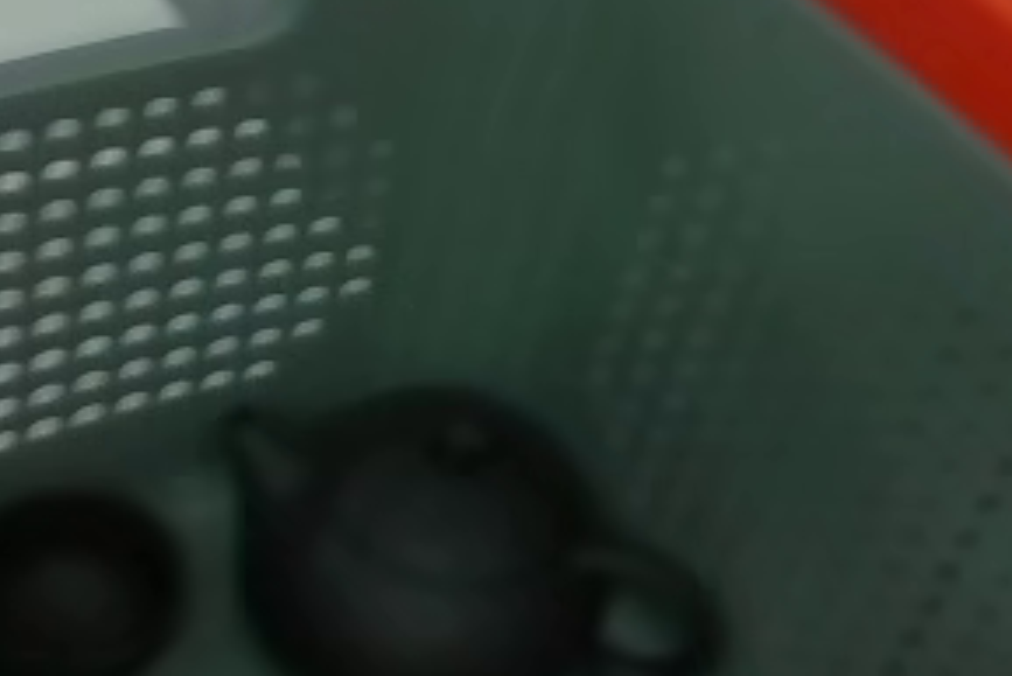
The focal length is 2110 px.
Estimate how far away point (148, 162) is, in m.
0.41
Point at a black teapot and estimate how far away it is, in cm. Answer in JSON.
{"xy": [435, 572], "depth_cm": 42.5}
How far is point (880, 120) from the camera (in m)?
0.39
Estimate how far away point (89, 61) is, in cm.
39.5
